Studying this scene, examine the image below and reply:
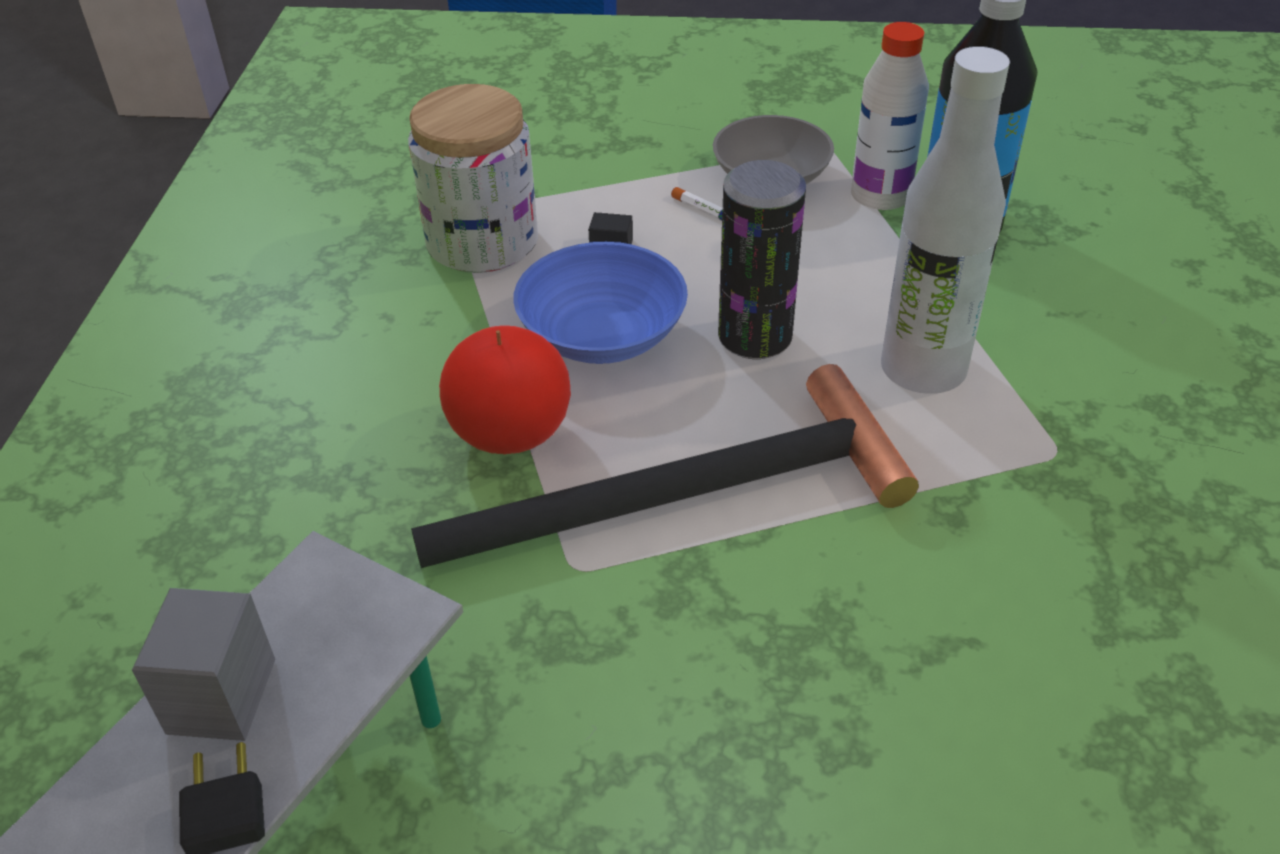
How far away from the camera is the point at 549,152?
107.3cm

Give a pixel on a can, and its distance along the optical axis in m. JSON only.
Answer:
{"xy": [760, 257], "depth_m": 0.808}

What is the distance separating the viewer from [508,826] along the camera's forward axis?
0.626 meters

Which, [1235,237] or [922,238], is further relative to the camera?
[1235,237]

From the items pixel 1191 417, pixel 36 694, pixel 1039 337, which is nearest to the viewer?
pixel 36 694

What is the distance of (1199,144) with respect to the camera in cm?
106.4

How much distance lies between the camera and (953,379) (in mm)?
842

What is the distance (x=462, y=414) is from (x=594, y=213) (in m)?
0.262

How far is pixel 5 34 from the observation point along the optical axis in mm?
3101

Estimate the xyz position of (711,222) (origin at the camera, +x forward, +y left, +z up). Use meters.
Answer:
(0.994, -0.057, 0.163)

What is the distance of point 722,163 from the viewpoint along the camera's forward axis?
3.291 feet

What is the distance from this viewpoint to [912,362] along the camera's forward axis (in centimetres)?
83.3

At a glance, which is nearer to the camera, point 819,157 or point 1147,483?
point 1147,483

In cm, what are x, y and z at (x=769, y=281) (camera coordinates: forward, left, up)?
(82.2, -8.6, 9.6)

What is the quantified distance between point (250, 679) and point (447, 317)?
39.3 cm

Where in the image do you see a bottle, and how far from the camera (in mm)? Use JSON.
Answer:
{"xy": [949, 235], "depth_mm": 756}

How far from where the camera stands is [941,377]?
837mm

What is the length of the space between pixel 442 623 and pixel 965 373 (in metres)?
0.416

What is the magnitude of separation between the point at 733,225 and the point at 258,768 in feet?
1.435
